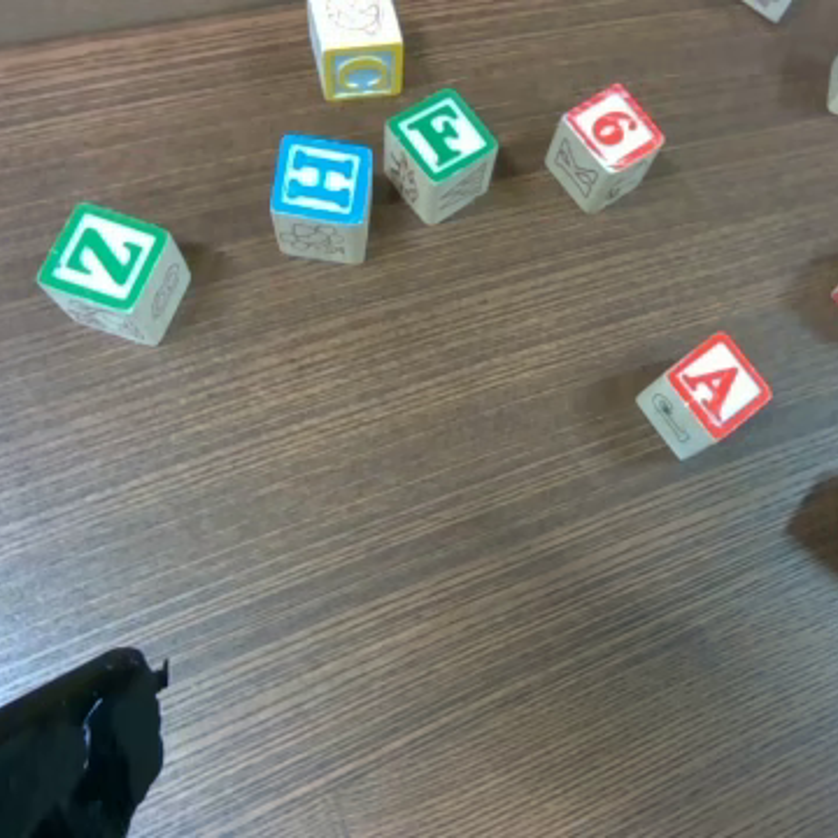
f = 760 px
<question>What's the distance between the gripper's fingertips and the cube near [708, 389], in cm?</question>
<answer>17.6</answer>
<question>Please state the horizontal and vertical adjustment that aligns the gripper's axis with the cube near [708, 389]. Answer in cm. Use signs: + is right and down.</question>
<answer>5.9, 3.1</answer>
